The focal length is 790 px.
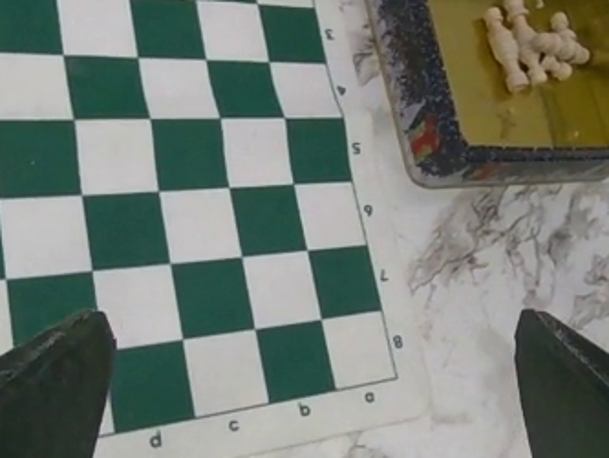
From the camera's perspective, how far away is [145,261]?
0.381 metres

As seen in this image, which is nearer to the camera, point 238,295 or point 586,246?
point 238,295

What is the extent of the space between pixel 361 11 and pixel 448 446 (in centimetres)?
26.2

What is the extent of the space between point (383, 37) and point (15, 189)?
0.232m

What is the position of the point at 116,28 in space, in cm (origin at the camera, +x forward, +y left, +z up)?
(41.3, 9.7, 10.3)

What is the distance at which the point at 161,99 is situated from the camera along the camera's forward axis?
41.0 centimetres

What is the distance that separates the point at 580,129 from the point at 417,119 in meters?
0.149

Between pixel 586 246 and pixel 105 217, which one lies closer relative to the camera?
pixel 105 217

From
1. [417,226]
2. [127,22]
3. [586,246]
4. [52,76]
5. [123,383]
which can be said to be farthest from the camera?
[586,246]

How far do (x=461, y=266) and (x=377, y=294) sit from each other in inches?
2.46

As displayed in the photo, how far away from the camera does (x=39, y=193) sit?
0.369 m

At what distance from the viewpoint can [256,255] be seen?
1.333 ft

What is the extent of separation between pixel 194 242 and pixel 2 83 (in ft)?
0.381

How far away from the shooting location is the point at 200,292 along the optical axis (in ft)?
1.272

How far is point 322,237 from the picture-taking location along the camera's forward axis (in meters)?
0.425

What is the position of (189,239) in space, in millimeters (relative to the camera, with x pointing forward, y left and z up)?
(393, 56, -5)

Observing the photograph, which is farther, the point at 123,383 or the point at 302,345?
the point at 302,345

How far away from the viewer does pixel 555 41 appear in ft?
1.689

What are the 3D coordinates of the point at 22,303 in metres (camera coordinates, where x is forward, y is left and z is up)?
(0.352, 0.122, -0.032)

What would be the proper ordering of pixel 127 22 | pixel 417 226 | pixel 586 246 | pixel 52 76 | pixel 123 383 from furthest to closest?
pixel 586 246 → pixel 417 226 → pixel 127 22 → pixel 52 76 → pixel 123 383

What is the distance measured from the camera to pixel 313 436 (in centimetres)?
38.8

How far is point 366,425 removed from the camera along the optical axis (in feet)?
1.317

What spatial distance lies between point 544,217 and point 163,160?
9.69 inches
